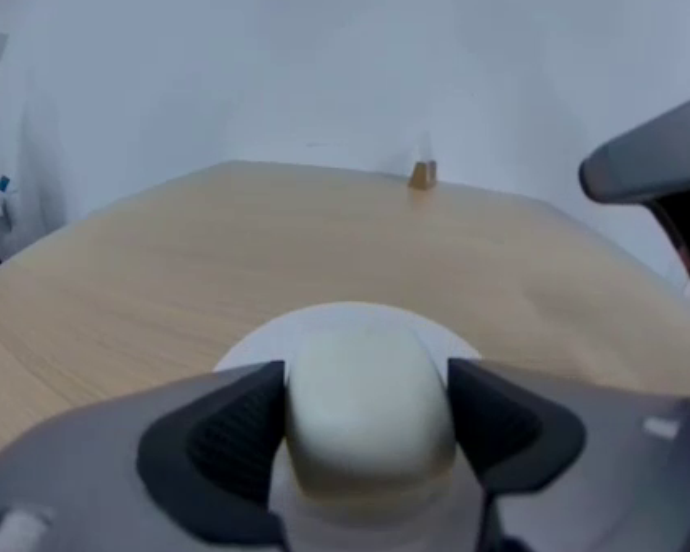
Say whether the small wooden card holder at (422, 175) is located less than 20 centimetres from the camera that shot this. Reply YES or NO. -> NO
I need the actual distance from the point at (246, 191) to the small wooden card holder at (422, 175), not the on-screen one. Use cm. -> Around 37.1 centimetres, point to point.
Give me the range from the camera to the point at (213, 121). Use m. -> Approximately 0.561 metres.
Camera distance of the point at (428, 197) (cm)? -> Maybe 46.5 centimetres.
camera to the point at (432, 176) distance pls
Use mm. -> It's roughly 545 millimetres from the lens.
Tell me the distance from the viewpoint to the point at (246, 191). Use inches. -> Maybe 15.8 inches.
